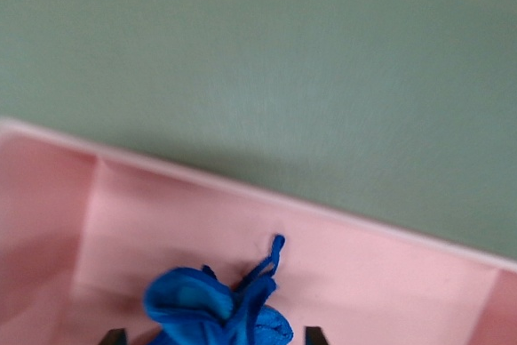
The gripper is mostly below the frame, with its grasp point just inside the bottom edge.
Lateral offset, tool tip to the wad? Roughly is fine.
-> 4 mm left.
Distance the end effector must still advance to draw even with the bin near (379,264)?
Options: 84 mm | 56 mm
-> 84 mm
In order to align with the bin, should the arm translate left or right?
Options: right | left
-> right
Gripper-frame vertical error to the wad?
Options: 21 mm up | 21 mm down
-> 21 mm down
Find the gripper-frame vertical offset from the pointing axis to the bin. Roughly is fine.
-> 12 mm up.
